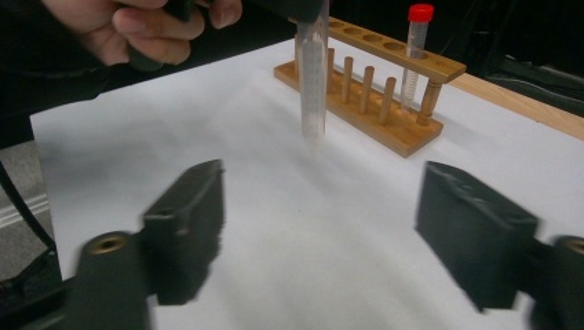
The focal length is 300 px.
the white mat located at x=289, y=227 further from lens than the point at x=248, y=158 Nope
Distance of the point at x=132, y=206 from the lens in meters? Somewhere near 0.277m.
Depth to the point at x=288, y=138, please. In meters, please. The depth is 0.349m.
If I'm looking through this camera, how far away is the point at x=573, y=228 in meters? That's 0.253m.
